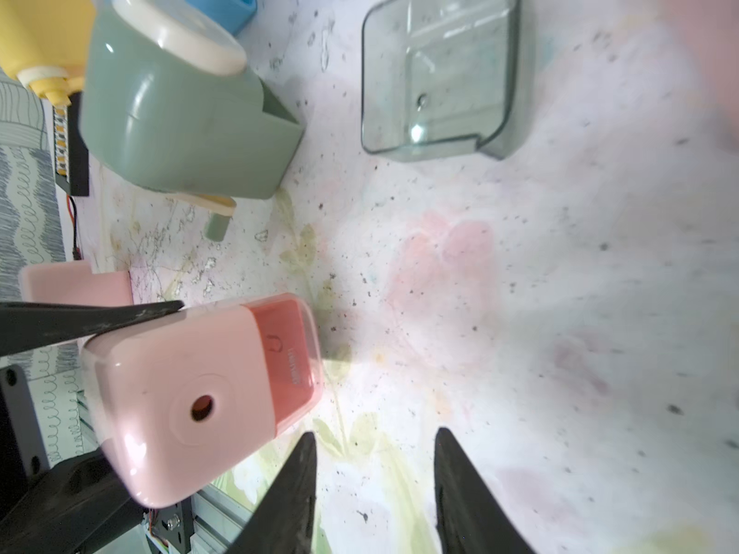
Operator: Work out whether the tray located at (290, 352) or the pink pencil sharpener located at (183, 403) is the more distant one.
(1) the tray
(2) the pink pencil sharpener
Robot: 1
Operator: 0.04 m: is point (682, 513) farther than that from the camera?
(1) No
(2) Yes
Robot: 2
